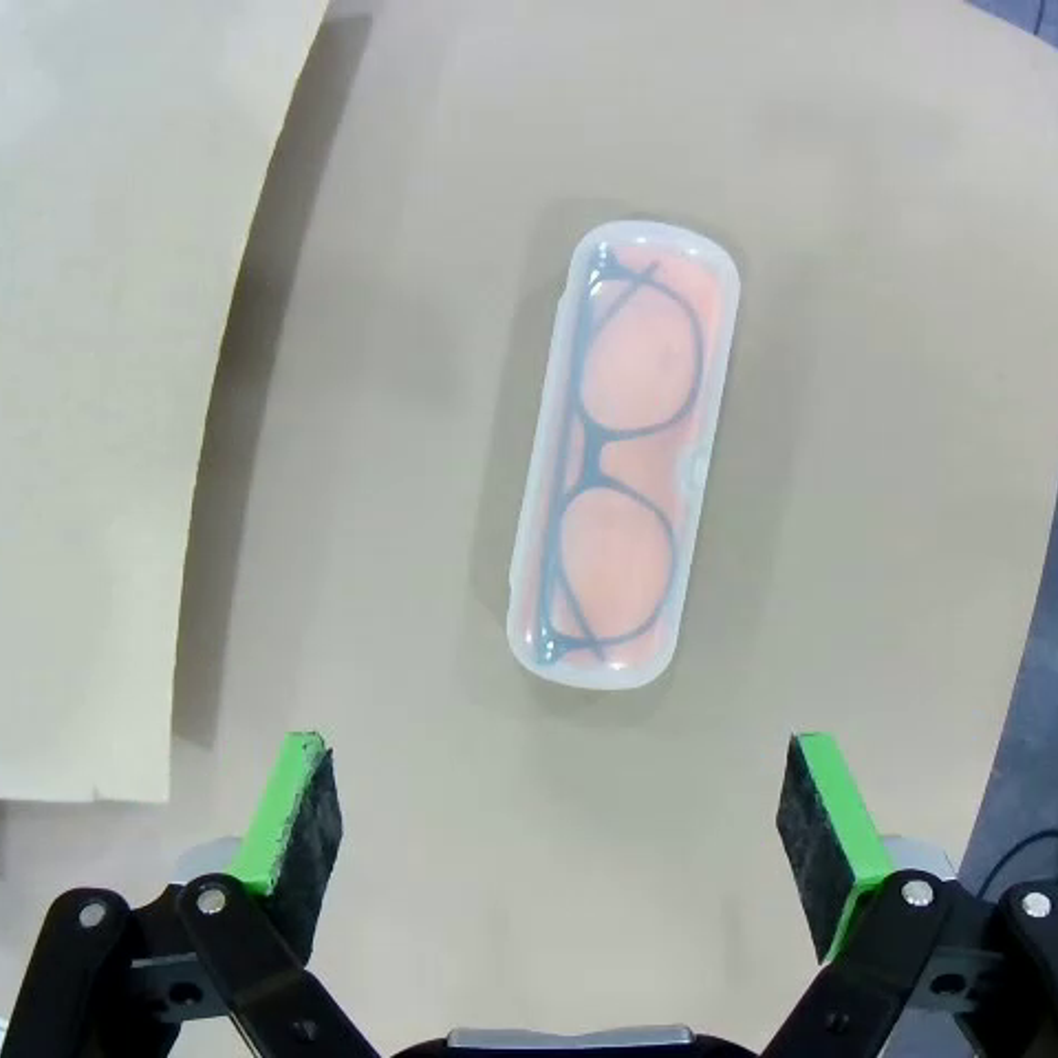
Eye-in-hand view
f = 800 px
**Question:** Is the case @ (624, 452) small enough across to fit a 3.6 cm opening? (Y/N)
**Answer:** N

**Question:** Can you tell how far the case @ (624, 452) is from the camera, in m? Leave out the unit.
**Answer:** 0.290

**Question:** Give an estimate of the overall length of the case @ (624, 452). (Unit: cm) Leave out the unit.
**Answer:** 17.8

